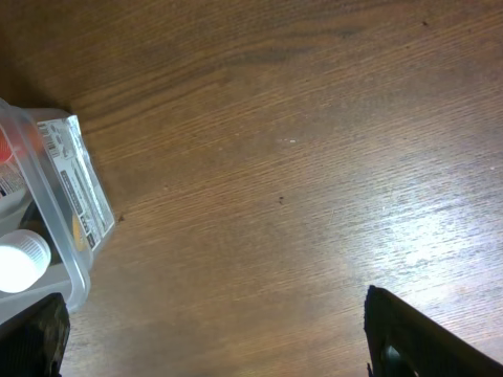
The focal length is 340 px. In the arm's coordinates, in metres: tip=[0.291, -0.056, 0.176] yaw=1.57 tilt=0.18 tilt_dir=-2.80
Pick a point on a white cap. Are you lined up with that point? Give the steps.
White cap: pixel (18, 257)
Spot straight below the gripper: (217, 172)
Gap right in the picture ~ -0.102 m
Gap up in the picture ~ -0.023 m
Picture right, in the arm's axes = (cos(yaw), sin(yaw)) = (cos(1.57), sin(1.57)) = (0.001, 1.000)
Picture up, in the arm's axes = (-sin(yaw), cos(yaw)) = (-1.000, 0.001)
Move = gap right * picture right + gap up * picture up = -0.102 * (0.001, 1.000) + (-0.023) * (-1.000, 0.001) = (0.023, -0.102) m
Goal = tip + move = (0.291, -0.056) + (0.023, -0.102) = (0.314, -0.158) m
Distance to move = sqrt(0.023**2 + (-0.102)**2) = 0.105 m
Lined up (within 0.02 m)? 0.105 >= 0.02, so no
